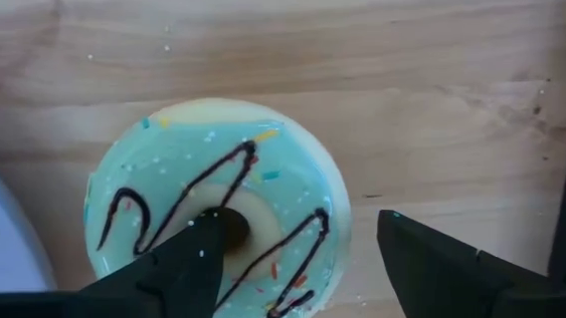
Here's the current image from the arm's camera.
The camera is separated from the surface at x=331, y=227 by 94 mm.
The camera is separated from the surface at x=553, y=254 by 134 mm.
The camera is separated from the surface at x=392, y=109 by 116 mm.
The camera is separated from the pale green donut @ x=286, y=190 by 91 mm.
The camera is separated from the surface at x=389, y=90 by 114 mm.
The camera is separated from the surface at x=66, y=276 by 121 mm.
